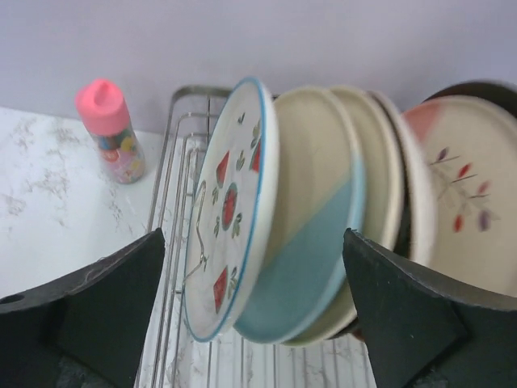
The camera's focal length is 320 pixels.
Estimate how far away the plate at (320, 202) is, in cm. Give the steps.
Actual size ≈ 17.2 cm
Edges: (286, 340), (330, 93)
Apparent size = √((330 - 286)² + (340 - 93)²) = 251 px
Depth = focal length · actual size / apparent size = 320 · 17.2 / 251 = 21.9 cm
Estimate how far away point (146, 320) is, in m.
0.12
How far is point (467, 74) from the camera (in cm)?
30.1
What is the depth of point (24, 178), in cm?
36.3
